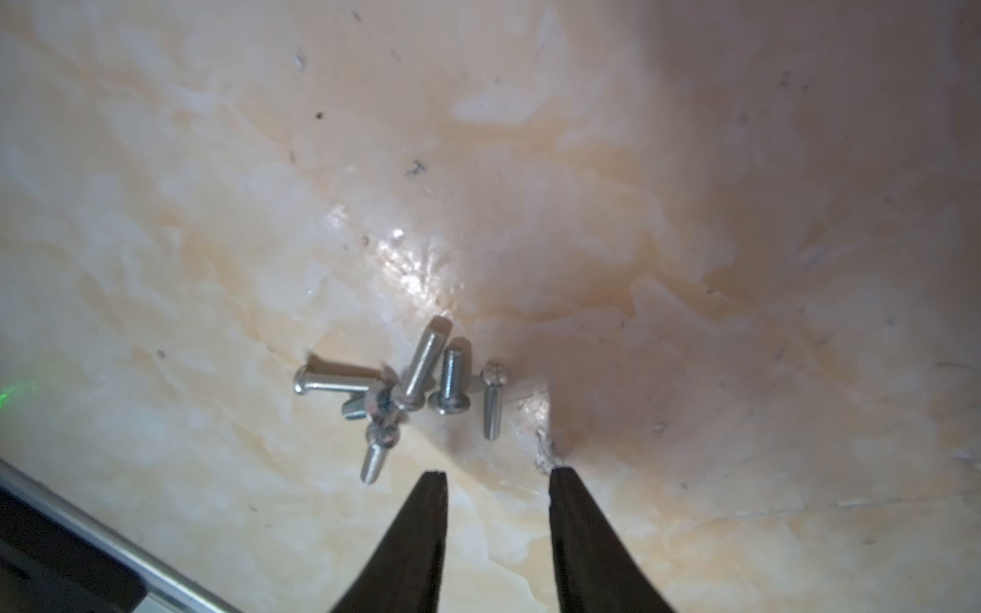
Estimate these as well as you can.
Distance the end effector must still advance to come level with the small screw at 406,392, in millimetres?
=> 17 mm.
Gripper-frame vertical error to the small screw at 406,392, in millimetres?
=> Up: 20 mm.
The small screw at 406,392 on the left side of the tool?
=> Yes.
